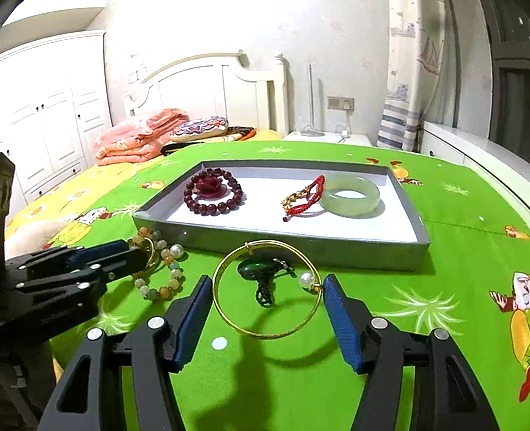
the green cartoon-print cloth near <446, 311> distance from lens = 11 centimetres
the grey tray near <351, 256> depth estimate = 16 centimetres
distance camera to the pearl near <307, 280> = 15 centimetres
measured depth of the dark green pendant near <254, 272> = 17 centimetres
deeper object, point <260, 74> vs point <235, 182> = Point <260, 74>
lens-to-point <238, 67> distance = 125 centimetres
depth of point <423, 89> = 60 centimetres
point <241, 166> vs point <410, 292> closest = Point <410, 292>
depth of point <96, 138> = 175 centimetres
